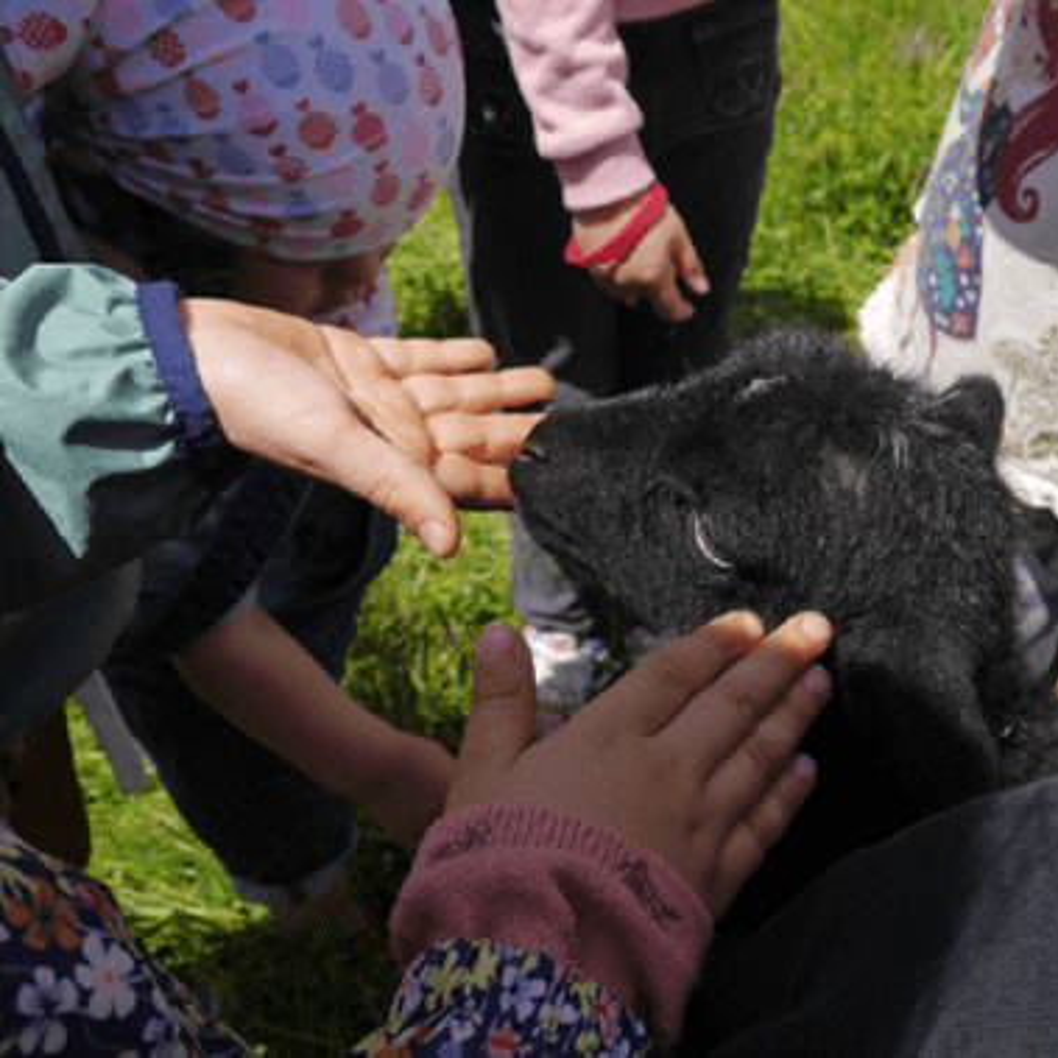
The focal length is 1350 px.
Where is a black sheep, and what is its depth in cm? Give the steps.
Pixel: (830, 545)
Edges: (646, 395), (1031, 774)
Apparent size = √((1031 - 646)² + (774 - 395)²) = 540 px
True size ≈ 20.6 cm
Depth = focal length × true size / apparent size = 1350 × 20.6 / 540 = 51.5 cm
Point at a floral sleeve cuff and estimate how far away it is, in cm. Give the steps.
Pixel: (559, 903)
Edges: (417, 858), (704, 947)
Apparent size = √((704 - 417)² + (947 - 858)²) = 300 px
True size ≈ 8.1 cm
Depth = focal length × true size / apparent size = 1350 × 8.1 / 300 = 36.5 cm
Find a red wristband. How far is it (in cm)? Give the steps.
Pixel: (626, 233)
Edges: (579, 266), (665, 199)
Apparent size = √((665 - 579)² + (266 - 199)²) = 109 px
True size ≈ 5.3 cm
Depth = focal length × true size / apparent size = 1350 × 5.3 / 109 = 65.6 cm
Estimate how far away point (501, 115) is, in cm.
69.4
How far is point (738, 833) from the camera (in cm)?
41.1
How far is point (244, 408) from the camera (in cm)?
41.8
